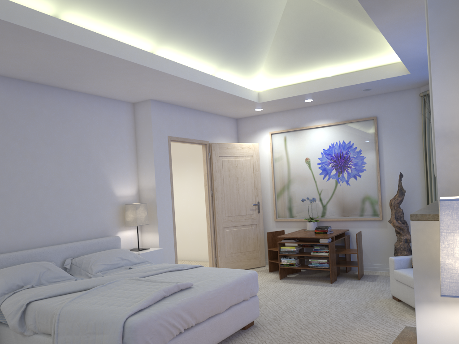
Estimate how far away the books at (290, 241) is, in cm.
549.6
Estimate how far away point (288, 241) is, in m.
5.489
